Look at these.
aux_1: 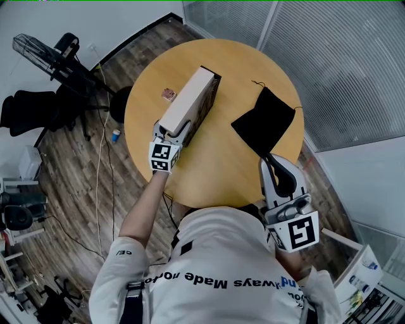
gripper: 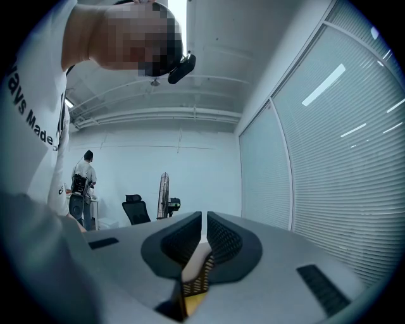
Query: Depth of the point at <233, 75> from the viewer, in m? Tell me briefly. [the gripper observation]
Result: Approximately 1.83 m.
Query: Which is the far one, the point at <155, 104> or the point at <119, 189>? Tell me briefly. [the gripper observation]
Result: I think the point at <155, 104>.
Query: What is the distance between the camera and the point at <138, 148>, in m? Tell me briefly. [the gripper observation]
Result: Close to 2.20 m.
